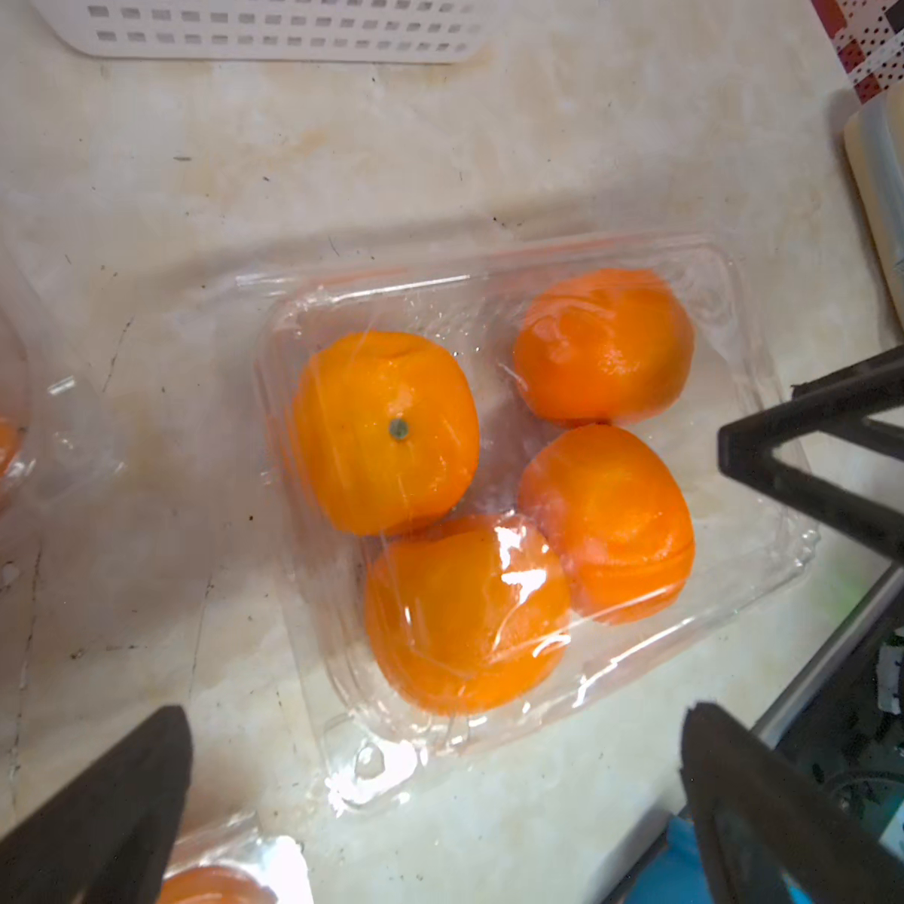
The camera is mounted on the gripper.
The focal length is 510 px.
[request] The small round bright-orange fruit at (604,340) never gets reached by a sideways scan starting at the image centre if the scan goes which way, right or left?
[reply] Left
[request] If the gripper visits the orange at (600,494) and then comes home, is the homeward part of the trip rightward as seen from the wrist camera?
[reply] No
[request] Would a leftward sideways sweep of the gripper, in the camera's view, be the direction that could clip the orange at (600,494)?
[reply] No
